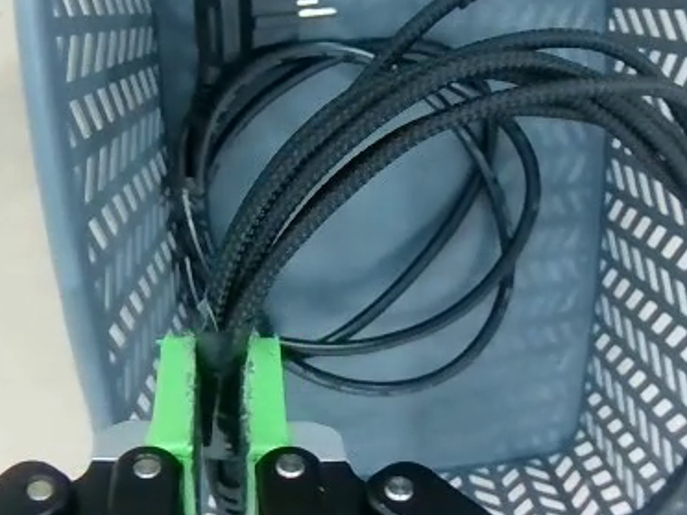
**What's the z-distance of the spot at pixel x=643, y=102 from the camera (inches)?**
5.8 inches

**Kindly provide the distance between the plug seen at x=246, y=19 and the spot at pixel x=457, y=285. [inches]**
6.3 inches

**Give the depth of the spot at pixel x=499, y=305 relative to the camera. [inches]**
11.9 inches

**Determine the additional camera distance of the spot at pixel x=457, y=285 over the spot at pixel x=58, y=213. [inches]**
5.9 inches

**Can you tell if the plug seen at x=246, y=19 is more than 18 inches away from the camera?**
no

**What distance is there between the spot at pixel x=366, y=403 and the spot at pixel x=139, y=87 (inches)?**
7.6 inches

**Is the camera more than 11 inches away from the spot at pixel x=119, y=179?**
no

**closer one? the spot at pixel x=366, y=403 / the spot at pixel x=139, y=87**
the spot at pixel x=139, y=87

